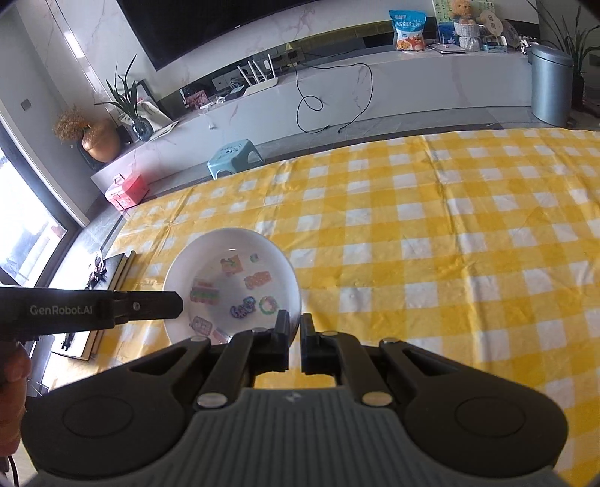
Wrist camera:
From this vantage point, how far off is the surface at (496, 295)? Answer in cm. Approximately 21.4 cm.
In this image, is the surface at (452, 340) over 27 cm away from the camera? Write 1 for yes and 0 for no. 0
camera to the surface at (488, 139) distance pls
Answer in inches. About 13.8 in from the camera.
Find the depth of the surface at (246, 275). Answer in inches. Close to 6.4 in.
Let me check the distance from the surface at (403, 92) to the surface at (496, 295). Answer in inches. Somewhere around 53.7 in.
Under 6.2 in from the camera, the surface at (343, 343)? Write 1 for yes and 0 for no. 1
